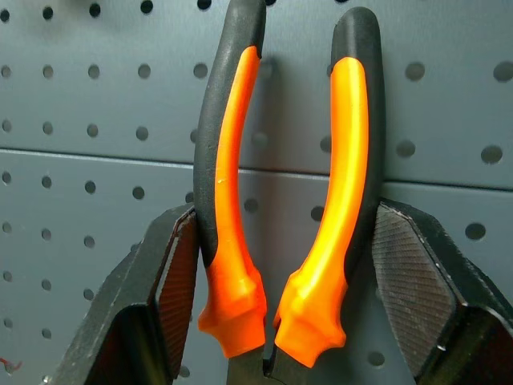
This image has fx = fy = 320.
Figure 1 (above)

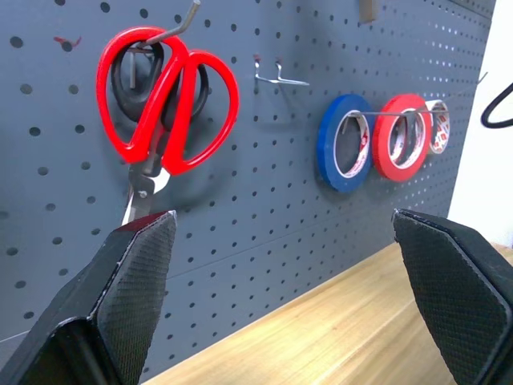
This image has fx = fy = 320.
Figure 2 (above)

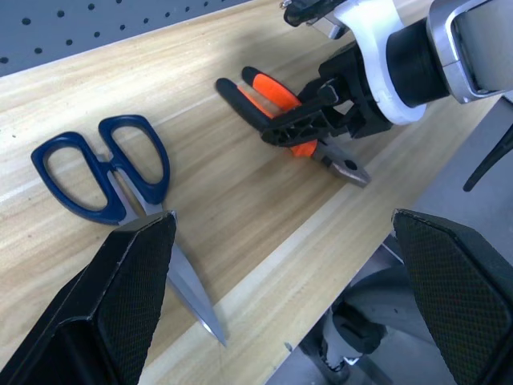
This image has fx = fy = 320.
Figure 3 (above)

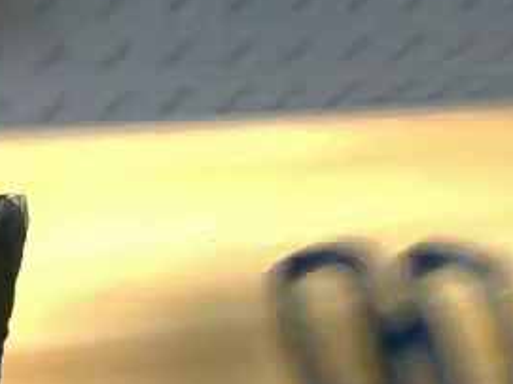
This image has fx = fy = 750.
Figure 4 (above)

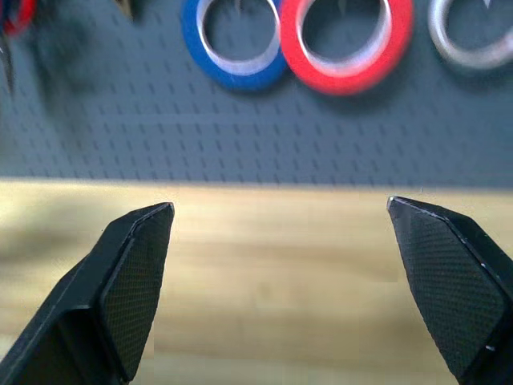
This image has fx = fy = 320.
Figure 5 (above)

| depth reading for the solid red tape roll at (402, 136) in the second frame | 0.454 m |
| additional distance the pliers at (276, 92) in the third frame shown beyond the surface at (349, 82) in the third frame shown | 0.089 m |
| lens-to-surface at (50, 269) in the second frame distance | 0.229 m |
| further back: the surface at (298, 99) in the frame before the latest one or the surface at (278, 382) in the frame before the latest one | The surface at (298, 99) in the frame before the latest one |
